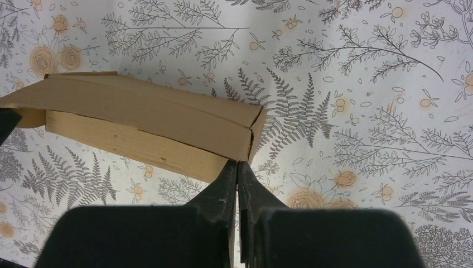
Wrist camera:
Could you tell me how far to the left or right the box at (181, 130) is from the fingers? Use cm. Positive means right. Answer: -3.6
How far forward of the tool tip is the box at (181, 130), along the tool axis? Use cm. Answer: 2.1
